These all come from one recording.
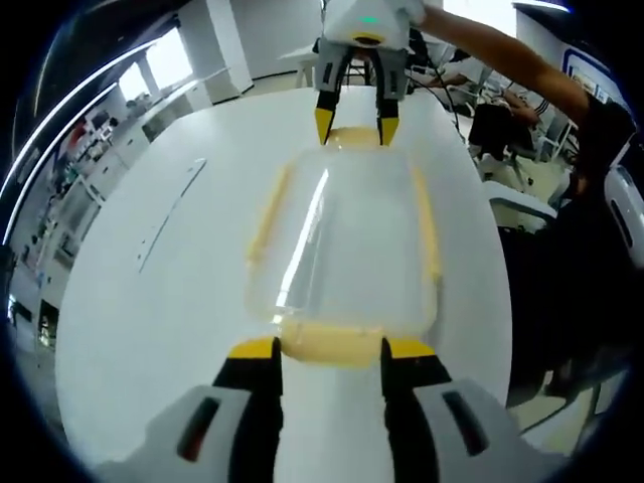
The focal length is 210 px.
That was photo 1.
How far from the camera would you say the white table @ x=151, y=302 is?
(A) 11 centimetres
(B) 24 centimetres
B
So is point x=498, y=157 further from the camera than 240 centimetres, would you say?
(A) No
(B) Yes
A
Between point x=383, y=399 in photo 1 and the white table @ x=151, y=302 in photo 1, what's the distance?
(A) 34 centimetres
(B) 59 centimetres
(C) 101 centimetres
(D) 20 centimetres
A
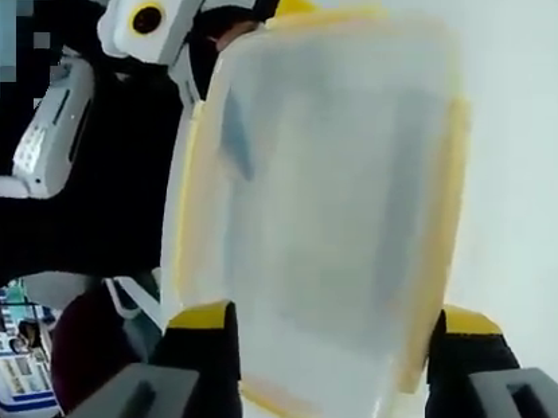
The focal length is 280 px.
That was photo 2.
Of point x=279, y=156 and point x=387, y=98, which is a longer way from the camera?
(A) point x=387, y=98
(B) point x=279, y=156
B
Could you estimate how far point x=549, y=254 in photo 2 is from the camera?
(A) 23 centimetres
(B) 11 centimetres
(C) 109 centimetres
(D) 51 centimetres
B
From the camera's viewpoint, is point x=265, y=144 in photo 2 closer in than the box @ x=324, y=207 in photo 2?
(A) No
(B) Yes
A
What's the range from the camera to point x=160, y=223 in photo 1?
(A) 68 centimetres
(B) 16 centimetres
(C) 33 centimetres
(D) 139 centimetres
C
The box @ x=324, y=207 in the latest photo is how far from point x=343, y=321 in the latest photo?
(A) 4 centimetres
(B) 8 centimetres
B
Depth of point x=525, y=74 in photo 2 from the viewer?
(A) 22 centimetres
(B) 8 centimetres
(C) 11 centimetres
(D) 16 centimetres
C
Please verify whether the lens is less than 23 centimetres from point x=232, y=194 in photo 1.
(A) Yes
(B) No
B
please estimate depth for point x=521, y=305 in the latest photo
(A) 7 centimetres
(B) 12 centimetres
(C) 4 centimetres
B
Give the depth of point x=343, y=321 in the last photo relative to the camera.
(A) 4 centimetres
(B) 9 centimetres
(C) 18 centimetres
C
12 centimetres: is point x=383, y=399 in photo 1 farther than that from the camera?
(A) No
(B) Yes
B
